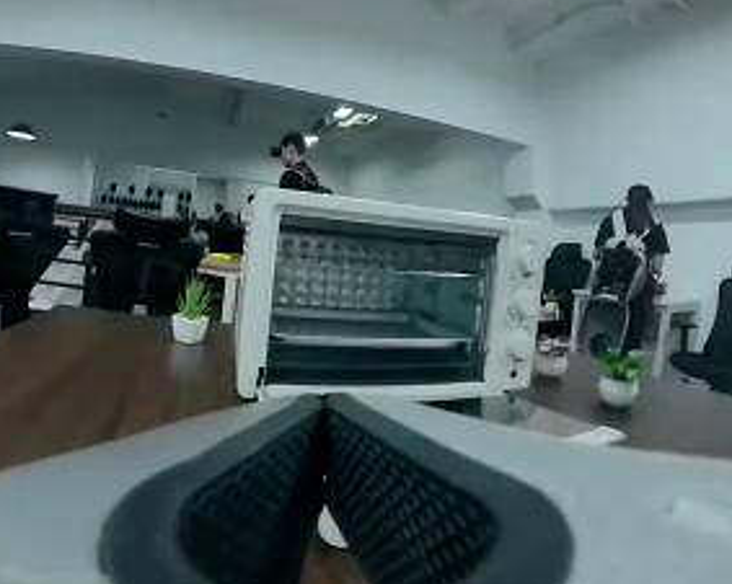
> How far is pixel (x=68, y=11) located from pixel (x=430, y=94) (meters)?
3.1
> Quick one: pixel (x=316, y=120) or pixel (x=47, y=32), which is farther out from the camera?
pixel (x=316, y=120)
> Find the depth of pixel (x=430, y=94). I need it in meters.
3.1
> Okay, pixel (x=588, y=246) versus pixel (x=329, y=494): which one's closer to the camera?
pixel (x=329, y=494)
